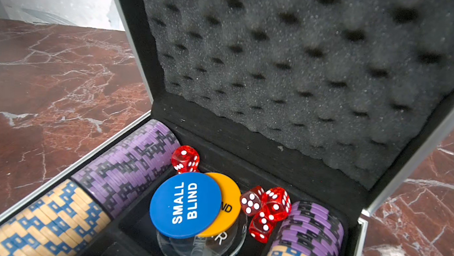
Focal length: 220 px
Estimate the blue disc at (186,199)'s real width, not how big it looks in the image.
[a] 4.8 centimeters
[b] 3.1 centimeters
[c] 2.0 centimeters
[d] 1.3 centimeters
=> [a] 4.8 centimeters
